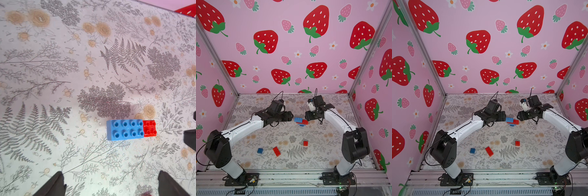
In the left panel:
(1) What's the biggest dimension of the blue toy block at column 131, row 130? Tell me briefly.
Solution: Roughly 6.6 cm at its longest.
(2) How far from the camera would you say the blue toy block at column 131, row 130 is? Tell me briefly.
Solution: That's 20.4 cm.
